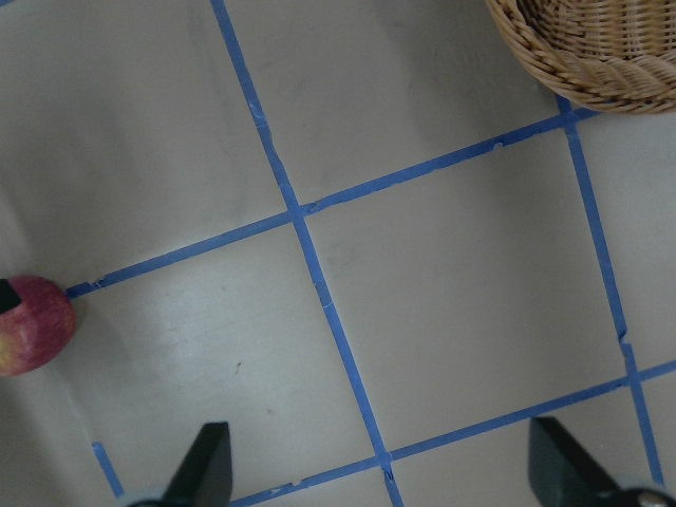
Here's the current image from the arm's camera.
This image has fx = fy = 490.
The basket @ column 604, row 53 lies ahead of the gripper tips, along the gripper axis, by 0.244 metres.
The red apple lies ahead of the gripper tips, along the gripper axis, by 0.216 metres.
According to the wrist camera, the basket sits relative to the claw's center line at 0.188 metres up.
